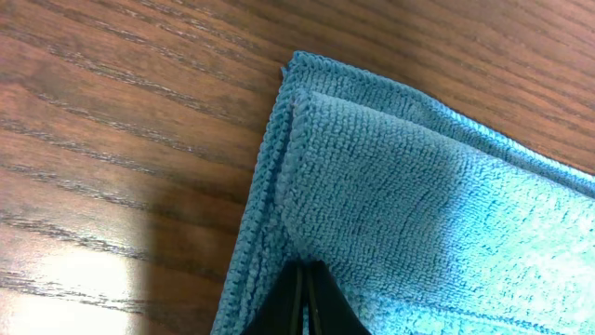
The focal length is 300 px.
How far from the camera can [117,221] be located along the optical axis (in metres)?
0.084

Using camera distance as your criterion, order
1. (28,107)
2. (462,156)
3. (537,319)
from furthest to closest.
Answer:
(537,319)
(462,156)
(28,107)

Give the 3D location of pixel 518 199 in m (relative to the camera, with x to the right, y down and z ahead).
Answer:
(0.077, 0.011, 0.106)

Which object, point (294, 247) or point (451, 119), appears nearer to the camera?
point (294, 247)

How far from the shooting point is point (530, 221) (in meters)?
0.109

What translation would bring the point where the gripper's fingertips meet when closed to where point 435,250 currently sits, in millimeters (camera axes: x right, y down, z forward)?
(46, -6, 4)

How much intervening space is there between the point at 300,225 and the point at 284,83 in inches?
1.73

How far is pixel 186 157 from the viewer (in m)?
0.088

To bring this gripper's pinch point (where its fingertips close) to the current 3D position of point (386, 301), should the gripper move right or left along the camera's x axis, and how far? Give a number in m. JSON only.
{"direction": "right", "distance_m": 0.029}

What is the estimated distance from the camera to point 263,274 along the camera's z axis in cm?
9.0

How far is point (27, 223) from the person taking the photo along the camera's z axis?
78 mm

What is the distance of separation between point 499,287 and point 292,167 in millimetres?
90

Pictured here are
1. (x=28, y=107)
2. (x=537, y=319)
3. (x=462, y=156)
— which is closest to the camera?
(x=28, y=107)

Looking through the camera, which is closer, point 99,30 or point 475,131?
point 99,30

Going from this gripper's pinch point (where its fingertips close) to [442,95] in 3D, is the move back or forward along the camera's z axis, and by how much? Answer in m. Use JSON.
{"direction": "forward", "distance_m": 0.018}

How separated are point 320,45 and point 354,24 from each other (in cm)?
1.5

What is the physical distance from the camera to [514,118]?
12.4cm

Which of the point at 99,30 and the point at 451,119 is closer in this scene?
the point at 99,30

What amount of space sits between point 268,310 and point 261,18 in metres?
0.082

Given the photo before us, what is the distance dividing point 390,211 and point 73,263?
91 millimetres

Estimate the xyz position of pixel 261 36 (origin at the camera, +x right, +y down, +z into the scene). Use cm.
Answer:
(-1.2, -4.1, 9.3)

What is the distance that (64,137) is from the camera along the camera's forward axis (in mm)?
79

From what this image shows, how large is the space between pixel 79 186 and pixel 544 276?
163 mm

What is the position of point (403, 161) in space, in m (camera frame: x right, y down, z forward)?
(0.031, -0.002, 0.092)

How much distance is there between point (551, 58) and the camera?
129 millimetres

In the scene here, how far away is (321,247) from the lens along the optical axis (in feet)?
0.296

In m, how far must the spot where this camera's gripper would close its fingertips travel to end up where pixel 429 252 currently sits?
0.044
